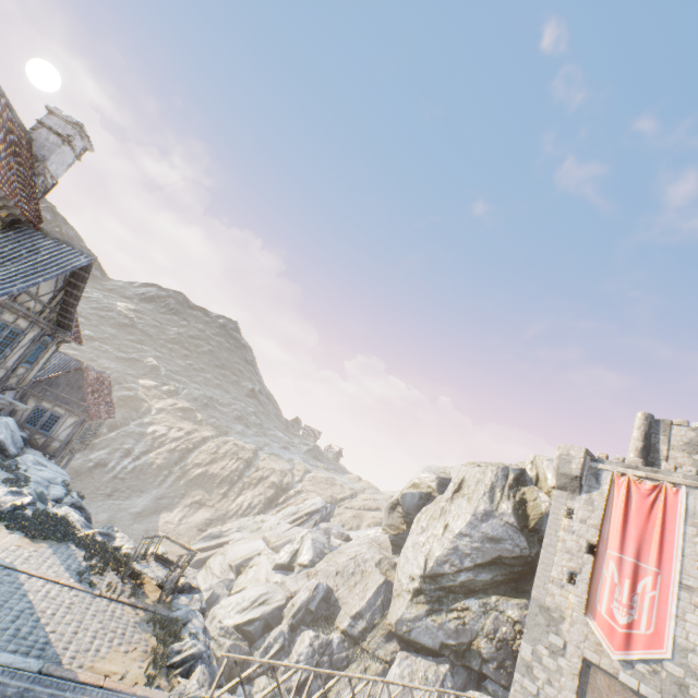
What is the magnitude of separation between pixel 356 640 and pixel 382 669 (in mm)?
2650

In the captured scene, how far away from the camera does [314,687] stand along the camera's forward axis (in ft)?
77.4

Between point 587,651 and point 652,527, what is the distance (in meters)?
7.12

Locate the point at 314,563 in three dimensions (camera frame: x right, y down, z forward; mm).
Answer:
(-3353, 20917, 34062)

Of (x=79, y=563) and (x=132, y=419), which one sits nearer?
(x=79, y=563)

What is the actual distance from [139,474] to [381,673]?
38.7 meters

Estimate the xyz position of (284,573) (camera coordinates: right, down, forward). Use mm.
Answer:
(-6357, 21955, 34188)

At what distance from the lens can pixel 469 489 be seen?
29281 mm

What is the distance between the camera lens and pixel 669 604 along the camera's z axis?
1634cm

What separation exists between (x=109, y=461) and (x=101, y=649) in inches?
1759

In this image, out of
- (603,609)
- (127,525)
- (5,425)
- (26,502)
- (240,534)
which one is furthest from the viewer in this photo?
(240,534)

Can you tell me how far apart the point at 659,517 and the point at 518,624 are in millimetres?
10555

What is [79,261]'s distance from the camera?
13016 mm

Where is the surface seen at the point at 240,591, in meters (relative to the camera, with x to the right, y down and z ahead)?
(-10.23, 22.88, 32.91)

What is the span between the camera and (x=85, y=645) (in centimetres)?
941

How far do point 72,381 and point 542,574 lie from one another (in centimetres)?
3277

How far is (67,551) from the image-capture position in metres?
13.3

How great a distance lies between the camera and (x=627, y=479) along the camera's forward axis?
1989cm

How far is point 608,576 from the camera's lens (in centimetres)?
1839

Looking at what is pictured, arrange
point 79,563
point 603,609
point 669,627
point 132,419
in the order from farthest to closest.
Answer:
1. point 132,419
2. point 603,609
3. point 669,627
4. point 79,563

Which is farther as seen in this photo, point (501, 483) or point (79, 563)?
point (501, 483)

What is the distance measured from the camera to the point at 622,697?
16.1 meters

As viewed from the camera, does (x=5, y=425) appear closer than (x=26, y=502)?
No
